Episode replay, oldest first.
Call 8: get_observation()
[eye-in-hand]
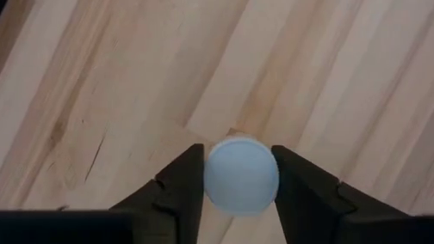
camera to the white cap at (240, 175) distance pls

9.4 cm

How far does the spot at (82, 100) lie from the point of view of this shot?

16.3 cm

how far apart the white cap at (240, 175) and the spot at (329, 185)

3.0 cm

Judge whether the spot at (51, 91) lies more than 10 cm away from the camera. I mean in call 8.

Yes

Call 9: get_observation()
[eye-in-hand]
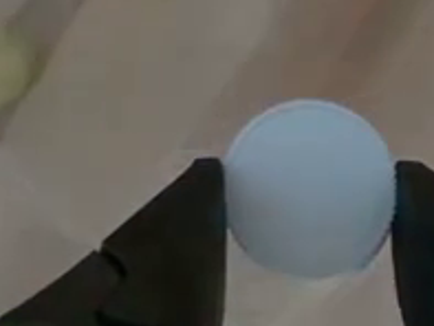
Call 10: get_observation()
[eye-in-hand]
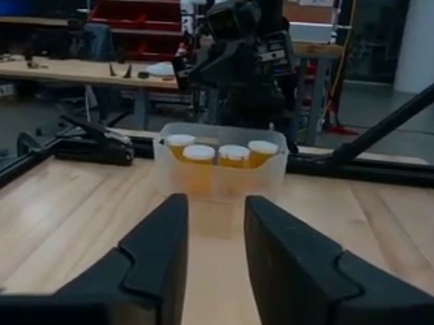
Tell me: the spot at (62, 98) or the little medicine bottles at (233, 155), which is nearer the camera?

The little medicine bottles at (233, 155)

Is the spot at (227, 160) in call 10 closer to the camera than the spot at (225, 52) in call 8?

No

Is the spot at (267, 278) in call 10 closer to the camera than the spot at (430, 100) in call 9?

Yes

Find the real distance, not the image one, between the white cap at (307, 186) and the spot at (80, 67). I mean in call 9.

10.2 cm

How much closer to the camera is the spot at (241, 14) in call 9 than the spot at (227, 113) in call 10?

56.5 cm

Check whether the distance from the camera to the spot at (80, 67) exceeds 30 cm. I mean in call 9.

No

